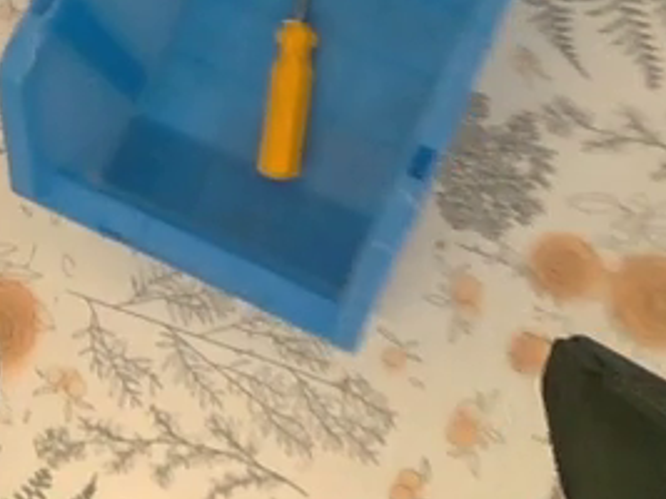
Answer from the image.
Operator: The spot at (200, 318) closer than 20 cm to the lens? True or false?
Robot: false
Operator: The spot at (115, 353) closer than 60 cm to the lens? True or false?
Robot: true
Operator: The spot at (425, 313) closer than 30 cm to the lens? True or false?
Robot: false
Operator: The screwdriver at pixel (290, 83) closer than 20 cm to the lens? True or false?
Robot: false
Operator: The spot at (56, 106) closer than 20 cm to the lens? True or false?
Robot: false
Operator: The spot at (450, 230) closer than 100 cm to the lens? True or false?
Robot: true
